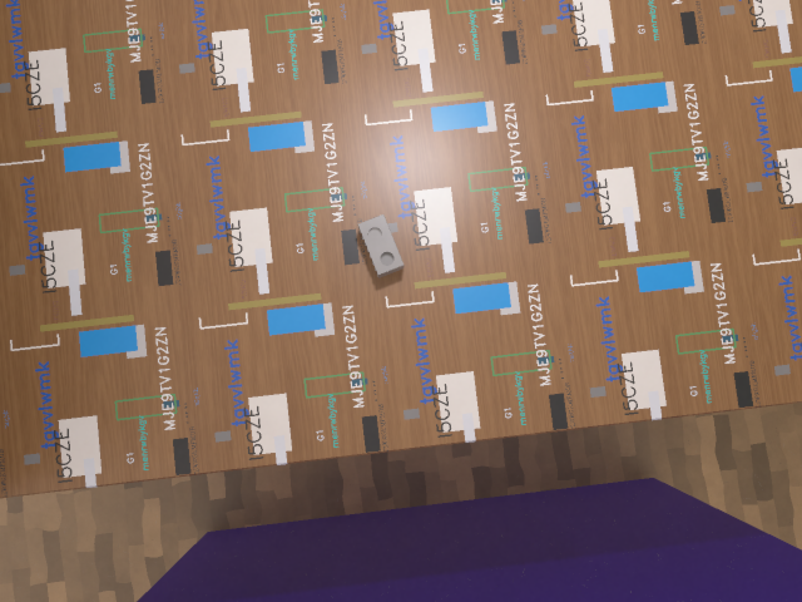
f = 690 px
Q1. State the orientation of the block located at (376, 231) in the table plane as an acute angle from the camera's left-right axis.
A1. roughly 68°

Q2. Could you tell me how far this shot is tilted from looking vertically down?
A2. roughly 4°

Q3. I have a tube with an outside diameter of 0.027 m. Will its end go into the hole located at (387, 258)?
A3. no

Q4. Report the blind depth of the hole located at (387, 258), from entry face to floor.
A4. roughly 0.007 m

